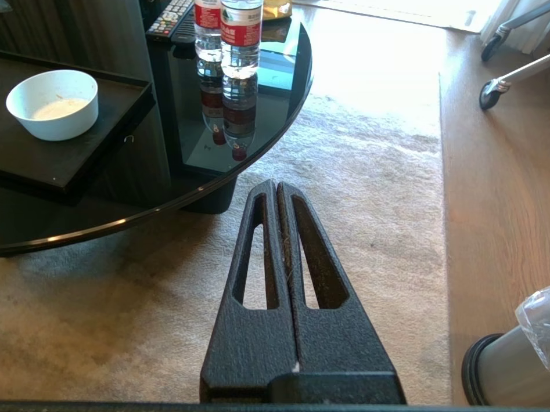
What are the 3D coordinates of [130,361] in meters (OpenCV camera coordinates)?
(-0.290, 0.314, 0.730)

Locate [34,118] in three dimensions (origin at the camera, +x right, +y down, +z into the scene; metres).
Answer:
(-0.354, -0.130, 0.524)

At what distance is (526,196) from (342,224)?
568mm

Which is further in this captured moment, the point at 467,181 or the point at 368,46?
the point at 368,46

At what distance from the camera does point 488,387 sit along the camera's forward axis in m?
0.744

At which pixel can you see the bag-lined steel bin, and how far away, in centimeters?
(542, 356), 56.0 centimeters

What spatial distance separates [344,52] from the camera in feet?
5.107

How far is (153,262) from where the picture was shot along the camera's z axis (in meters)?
0.877

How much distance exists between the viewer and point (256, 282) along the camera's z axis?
0.871m

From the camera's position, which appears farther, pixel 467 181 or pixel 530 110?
pixel 530 110

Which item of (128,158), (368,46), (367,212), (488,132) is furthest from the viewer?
(368,46)

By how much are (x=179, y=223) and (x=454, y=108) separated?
3.417ft

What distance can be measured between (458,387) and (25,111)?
3.015 feet

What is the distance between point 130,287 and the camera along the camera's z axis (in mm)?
830

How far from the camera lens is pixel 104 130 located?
51.9 centimetres

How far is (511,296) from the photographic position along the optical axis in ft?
3.025

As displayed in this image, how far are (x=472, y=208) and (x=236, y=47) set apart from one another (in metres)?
0.824

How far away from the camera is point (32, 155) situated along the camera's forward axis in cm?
47.6
